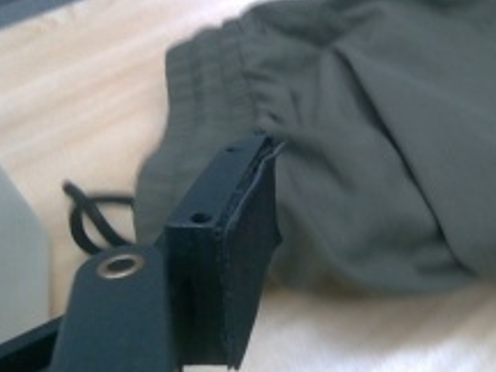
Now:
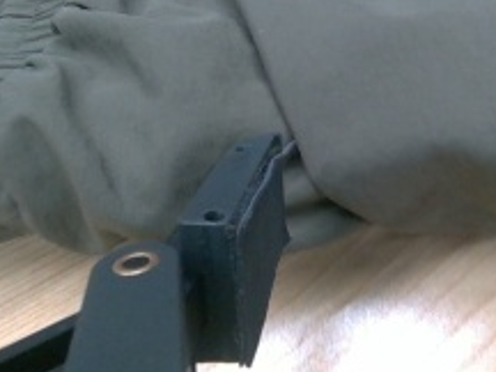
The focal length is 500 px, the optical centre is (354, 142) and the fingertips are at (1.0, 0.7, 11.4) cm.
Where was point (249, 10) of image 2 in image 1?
[385, 117]
